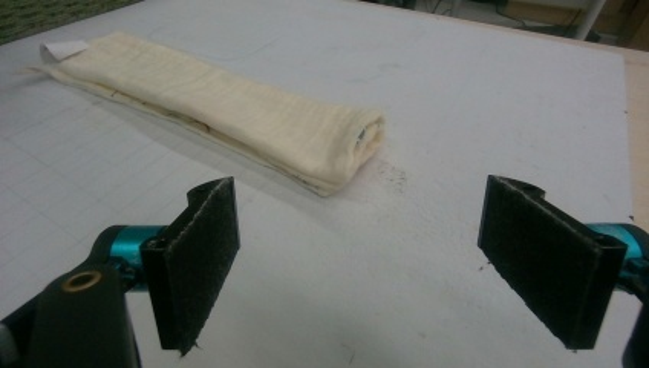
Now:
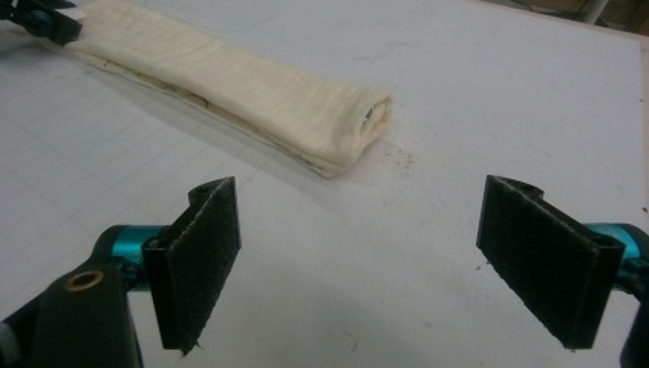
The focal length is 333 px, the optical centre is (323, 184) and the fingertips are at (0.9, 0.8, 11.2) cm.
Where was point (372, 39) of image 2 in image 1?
[366, 61]
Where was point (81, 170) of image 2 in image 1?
[90, 196]
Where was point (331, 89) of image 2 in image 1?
[326, 112]
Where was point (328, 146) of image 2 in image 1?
[324, 166]
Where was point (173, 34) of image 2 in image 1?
[177, 64]
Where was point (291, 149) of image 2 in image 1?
[289, 170]
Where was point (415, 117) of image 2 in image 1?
[407, 135]
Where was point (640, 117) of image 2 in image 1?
[625, 128]
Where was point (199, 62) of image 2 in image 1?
[201, 89]
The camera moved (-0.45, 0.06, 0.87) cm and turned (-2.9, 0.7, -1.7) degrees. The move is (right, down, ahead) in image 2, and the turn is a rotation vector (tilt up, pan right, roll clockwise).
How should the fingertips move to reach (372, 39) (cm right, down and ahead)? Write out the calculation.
Match in image 1: (366, 61)
Lens distortion: small
With the camera's turn undone = (366, 61) rotated by (2.9, -0.7, 1.7) degrees = (367, 43)
Parallax in x = 367 - 372 = -5 px, too small to triangulate
Depth by eye ≈ 31.3 cm
Right of the camera ≈ 4.7 cm
Down from the camera ≈ -13.8 cm
Offset = (right, down, depth) - fingertips = (4.7, -13.8, 31.3) - (0.9, 0.8, 11.2) = (3.8, -14.6, 20.1) cm
Is that point where the fingertips would close? no
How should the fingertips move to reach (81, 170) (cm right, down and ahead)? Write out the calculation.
Match in image 1: (90, 196)
Lens distortion: small
With the camera's turn undone = (90, 196) rotated by (2.9, -0.7, 1.7) degrees = (84, 172)
Parallax in x = 84 - 81 = 3 px, too small to triangulate
Depth by eye ≈ 19.2 cm
Right of the camera = (x - centre x) * depth / focal length = (81 - 323) * 19.2 / 333 = -14.0 cm
Down from the camera = (y - centre y) * depth / focal length = (170 - 184) * 19.2 / 333 = -0.8 cm
Offset = (right, down, depth) - fingertips = (-14.0, -0.8, 19.2) - (0.9, 0.8, 11.2) = (-14.9, -1.6, 8.0) cm
Is that point where the fingertips would close? no
